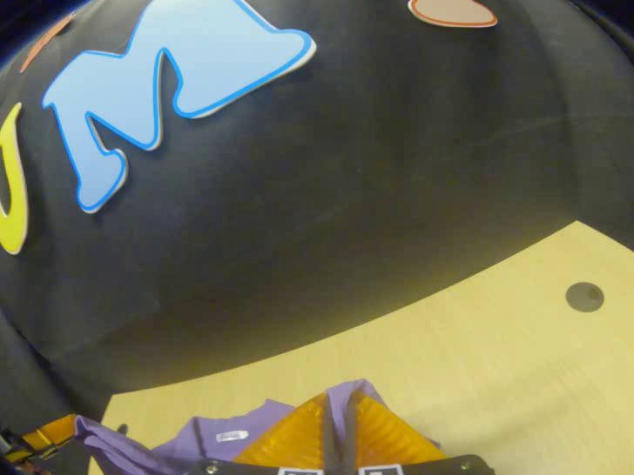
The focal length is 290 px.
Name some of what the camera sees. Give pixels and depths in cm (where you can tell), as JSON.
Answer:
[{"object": "table", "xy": [517, 368], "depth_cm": 19.2}, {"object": "shirt", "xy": [160, 459]}]

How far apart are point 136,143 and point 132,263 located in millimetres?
166

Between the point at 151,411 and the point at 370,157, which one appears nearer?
the point at 370,157

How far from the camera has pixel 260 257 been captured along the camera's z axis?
0.996 feet

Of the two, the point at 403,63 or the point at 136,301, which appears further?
the point at 136,301

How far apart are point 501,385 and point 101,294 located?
0.525m

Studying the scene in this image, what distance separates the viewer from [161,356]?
1.222 ft

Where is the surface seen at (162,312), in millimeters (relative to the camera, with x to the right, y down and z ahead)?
(-217, 110, 334)

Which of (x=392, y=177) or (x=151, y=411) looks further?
(x=151, y=411)

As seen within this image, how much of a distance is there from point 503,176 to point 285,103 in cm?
26.2

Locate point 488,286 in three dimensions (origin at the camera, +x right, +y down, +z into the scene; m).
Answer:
(0.221, 0.066, 0.307)

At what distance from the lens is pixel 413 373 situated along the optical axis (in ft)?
0.822

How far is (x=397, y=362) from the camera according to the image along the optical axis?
27.4cm

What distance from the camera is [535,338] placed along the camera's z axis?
0.682ft

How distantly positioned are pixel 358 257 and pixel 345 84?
0.688 ft

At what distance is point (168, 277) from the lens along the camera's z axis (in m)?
0.310

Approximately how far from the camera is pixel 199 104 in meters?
0.229

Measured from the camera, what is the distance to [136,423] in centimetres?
33.4
